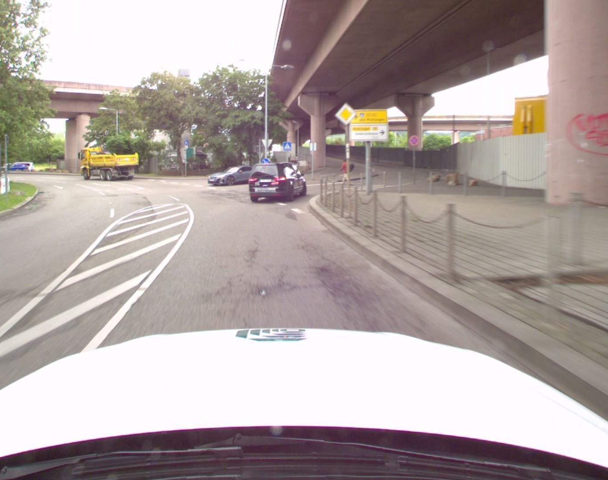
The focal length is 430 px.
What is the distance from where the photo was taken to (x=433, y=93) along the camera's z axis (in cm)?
5835

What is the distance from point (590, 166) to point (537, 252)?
6327 millimetres

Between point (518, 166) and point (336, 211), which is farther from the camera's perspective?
point (518, 166)

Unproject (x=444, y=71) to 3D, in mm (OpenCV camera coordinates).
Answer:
(14555, -17494, 44195)

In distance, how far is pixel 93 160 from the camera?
136ft

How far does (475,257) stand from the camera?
6455mm

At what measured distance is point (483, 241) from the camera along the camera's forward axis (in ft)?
24.9

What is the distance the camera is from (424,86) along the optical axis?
52870mm

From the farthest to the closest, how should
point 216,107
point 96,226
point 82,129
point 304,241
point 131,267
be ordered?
point 82,129
point 216,107
point 96,226
point 304,241
point 131,267

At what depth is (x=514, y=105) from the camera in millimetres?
22458

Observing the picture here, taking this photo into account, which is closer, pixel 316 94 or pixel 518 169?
pixel 518 169

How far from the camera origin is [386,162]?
222 ft

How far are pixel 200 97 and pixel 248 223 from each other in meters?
36.7

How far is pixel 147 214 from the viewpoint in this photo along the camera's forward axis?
14.8m

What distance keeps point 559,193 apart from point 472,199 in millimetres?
3278

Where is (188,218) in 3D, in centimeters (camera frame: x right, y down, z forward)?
(-368, -66, 1319)

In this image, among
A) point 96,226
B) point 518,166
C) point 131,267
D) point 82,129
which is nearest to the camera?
point 131,267

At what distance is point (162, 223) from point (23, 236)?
11.5 ft

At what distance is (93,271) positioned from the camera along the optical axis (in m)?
6.62

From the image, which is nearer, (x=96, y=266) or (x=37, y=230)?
(x=96, y=266)

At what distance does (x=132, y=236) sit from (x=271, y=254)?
4118 mm

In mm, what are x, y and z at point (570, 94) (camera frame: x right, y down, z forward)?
(6799, -3737, 11259)

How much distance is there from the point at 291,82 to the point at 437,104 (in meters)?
20.7
